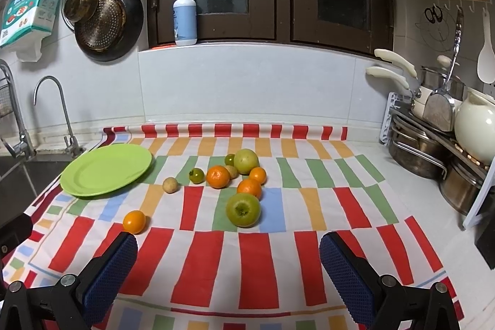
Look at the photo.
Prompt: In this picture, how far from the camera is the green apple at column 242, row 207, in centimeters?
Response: roughly 29.7 centimeters

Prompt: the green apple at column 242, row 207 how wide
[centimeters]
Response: roughly 4.7 centimeters

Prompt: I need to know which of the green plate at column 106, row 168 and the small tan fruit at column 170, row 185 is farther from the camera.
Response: the green plate

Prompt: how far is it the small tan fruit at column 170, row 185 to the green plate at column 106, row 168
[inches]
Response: roughly 7.5 inches

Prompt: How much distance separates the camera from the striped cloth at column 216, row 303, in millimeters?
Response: roughly 210 millimeters

